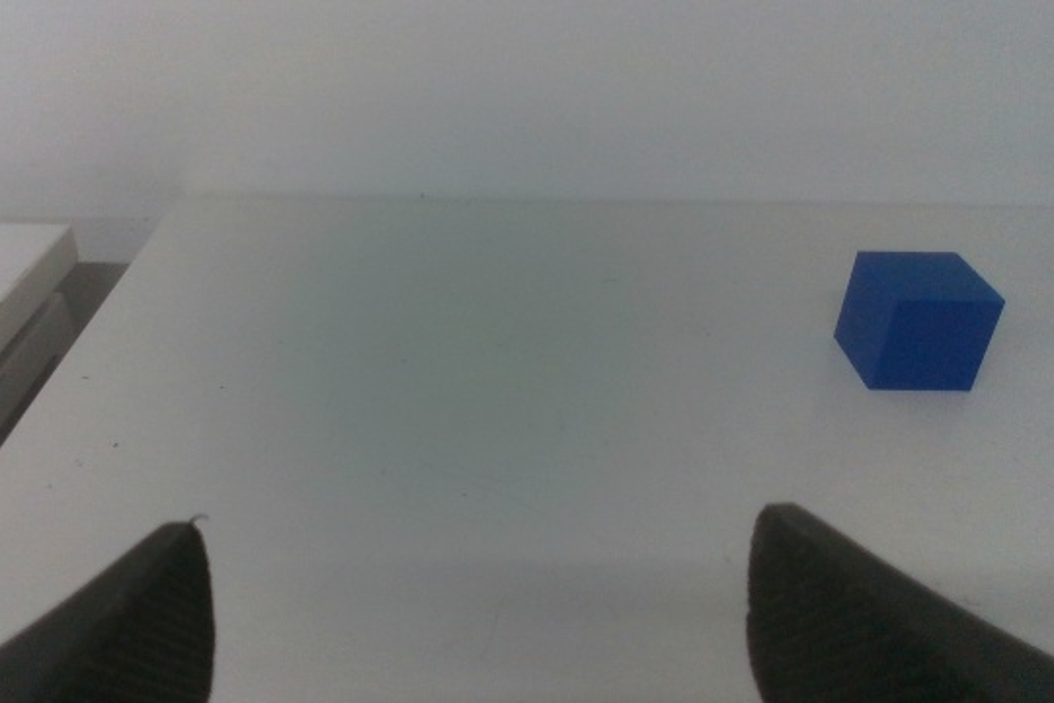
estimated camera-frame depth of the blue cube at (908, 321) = 0.406 meters
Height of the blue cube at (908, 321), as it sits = 0.052 meters
